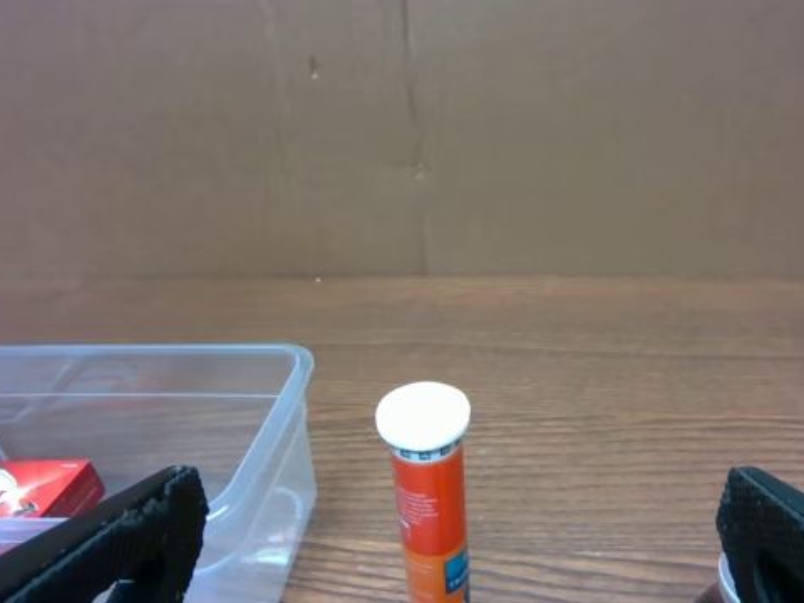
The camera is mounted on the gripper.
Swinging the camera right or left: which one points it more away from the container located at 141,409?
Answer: right
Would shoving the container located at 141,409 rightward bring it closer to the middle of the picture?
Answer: yes
